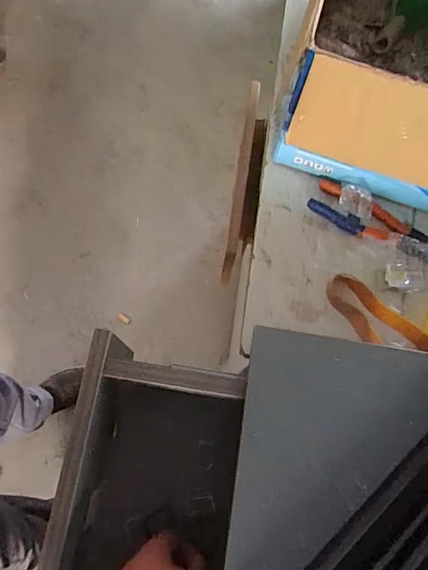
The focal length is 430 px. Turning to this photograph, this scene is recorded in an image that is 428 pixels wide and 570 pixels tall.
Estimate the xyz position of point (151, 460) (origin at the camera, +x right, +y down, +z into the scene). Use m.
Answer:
(-0.076, 0.214, 0.528)

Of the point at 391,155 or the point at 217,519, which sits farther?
the point at 217,519

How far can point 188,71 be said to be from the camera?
1.409 meters

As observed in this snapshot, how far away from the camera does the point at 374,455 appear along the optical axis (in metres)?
0.397

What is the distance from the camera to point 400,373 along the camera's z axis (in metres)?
0.414

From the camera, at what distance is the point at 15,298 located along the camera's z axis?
47.80 inches

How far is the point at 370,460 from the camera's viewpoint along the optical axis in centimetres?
39.6

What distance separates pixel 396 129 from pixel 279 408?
0.953 ft

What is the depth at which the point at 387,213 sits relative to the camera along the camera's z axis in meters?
0.530

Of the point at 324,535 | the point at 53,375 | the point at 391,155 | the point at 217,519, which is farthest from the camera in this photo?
the point at 53,375

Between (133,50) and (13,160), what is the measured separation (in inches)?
21.22

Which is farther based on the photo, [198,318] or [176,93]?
[176,93]

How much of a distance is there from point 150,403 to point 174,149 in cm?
98.7

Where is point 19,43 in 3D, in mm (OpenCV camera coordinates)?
(-659, -817, 1443)

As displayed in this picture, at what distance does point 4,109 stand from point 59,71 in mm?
221

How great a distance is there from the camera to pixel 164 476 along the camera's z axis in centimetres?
52.4

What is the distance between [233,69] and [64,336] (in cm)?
99.1

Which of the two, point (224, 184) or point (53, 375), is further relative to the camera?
point (224, 184)

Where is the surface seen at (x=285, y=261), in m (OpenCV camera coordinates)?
(0.086, -0.028, 0.522)

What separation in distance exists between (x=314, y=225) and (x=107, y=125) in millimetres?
1047

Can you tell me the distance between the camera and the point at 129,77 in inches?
54.84

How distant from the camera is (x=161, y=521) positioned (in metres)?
0.514

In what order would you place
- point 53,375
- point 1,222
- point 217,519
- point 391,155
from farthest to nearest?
point 1,222, point 53,375, point 217,519, point 391,155
